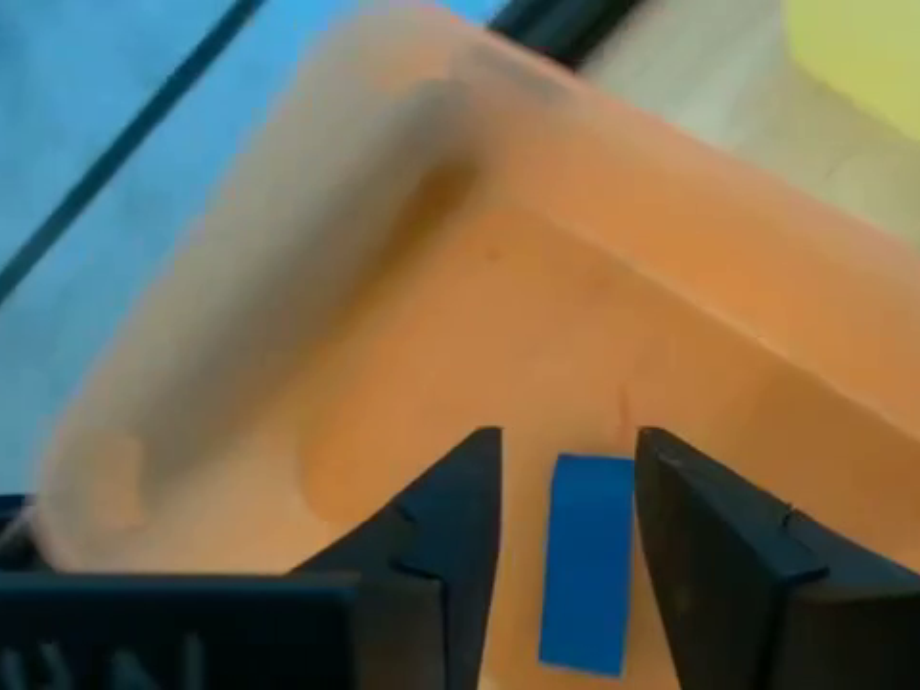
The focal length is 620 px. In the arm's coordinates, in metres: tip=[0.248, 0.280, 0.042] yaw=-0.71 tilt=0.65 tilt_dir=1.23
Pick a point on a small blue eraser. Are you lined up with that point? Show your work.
Small blue eraser: at (585, 602)
Where the gripper would land if lowered straight down: (610, 474)
Offset right in the picture ≈ -0.007 m
Offset up in the picture ≈ -0.030 m
Picture right, in the arm's axes = (cos(yaw), sin(yaw)) = (cos(-0.71), sin(-0.71)) = (0.758, -0.652)
Picture up, in the arm's axes = (-sin(yaw), cos(yaw)) = (0.652, 0.758)
Move = offset right * picture right + offset up * picture up = -0.007 * (0.758, -0.652) + (-0.030) * (0.652, 0.758) = (-0.025, -0.018) m
New position = tip + move = (0.248, 0.280) + (-0.025, -0.018) = (0.223, 0.262) m
Distance to move = sqrt((-0.025)^2 + (-0.018)^2) = 0.031 m
Lined up (within 0.02 m)? 0.031 >= 0.02, so no
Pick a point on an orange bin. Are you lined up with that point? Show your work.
Orange bin: at (480, 257)
Where the gripper would land if lowered straight down: (610, 474)
Offset right in the picture ≈ -0.035 m
Offset up in the picture ≈ 0.062 m
Picture right, in the arm's axes = (cos(yaw), sin(yaw)) = (cos(-0.71), sin(-0.71)) = (0.758, -0.652)
Picture up, in the arm's axes = (-sin(yaw), cos(yaw)) = (0.652, 0.758)
Move = offset right * picture right + offset up * picture up = -0.035 * (0.758, -0.652) + 0.062 * (0.652, 0.758) = (0.014, 0.070) m
New position = tip + move = (0.248, 0.280) + (0.014, 0.070) = (0.262, 0.350) m
Distance to move = sqrt(0.014^2 + 0.070^2) = 0.071 m
Lined up (within 0.02 m)? 0.071 >= 0.02, so no
